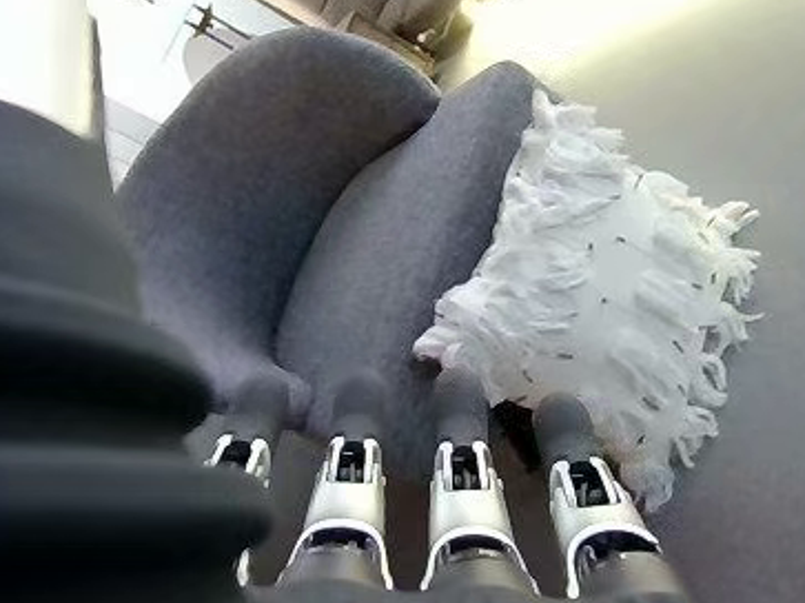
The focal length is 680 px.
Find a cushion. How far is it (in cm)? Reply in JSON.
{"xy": [604, 295], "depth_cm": 78.2}
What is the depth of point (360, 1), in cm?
253.2
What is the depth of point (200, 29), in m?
2.30
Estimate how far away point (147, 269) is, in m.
1.25
